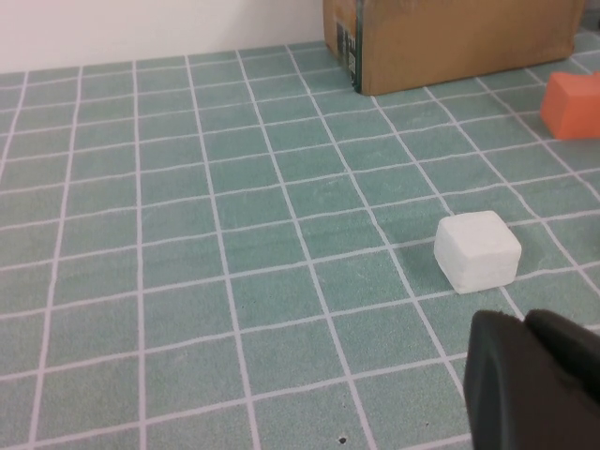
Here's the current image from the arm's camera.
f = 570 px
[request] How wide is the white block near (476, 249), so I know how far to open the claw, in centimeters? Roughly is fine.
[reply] 5 centimeters
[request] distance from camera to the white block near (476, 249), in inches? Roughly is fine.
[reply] 12 inches
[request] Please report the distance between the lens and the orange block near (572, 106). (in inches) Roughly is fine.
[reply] 16 inches
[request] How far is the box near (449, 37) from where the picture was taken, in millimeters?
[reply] 467 millimeters
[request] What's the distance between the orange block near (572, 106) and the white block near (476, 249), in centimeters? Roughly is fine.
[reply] 18 centimeters
